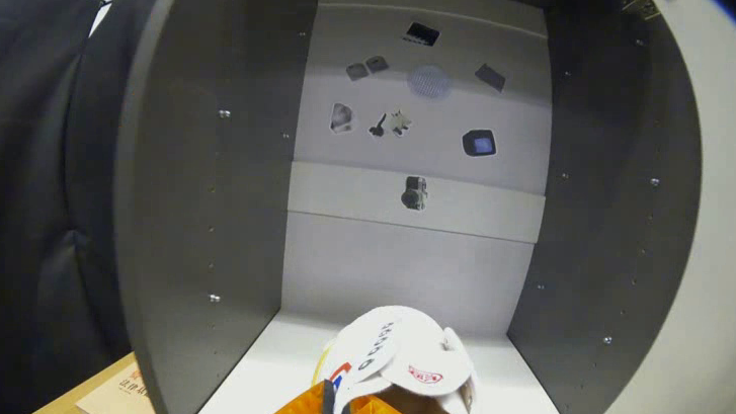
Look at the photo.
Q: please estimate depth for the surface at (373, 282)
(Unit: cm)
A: Close to 44 cm.
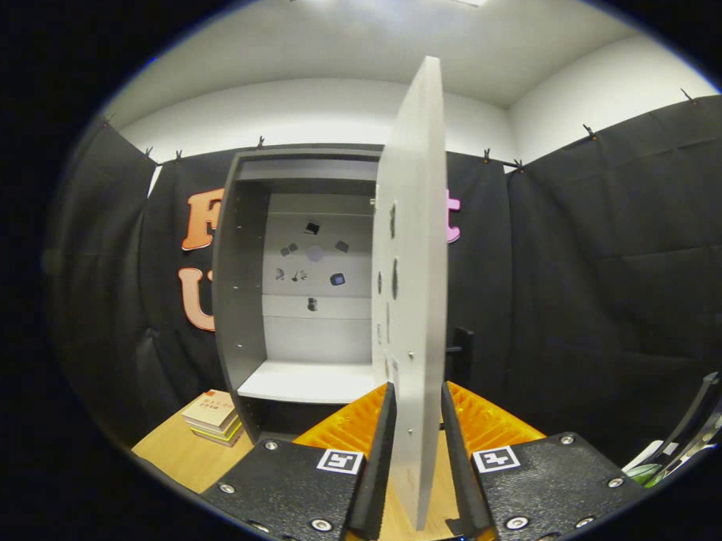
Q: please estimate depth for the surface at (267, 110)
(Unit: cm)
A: Close to 137 cm.
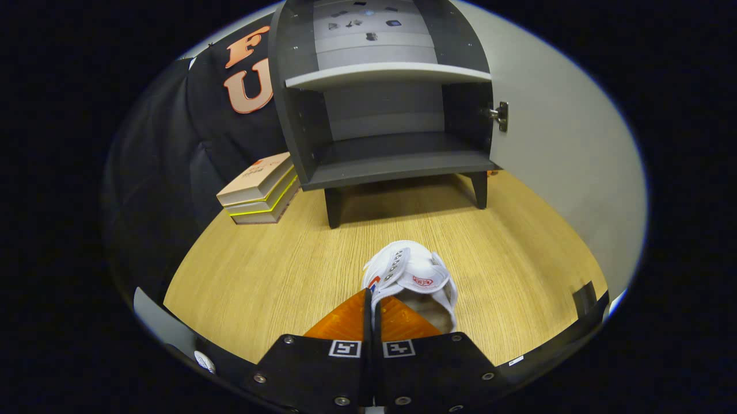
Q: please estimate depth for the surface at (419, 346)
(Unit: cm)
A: Close to 6 cm.
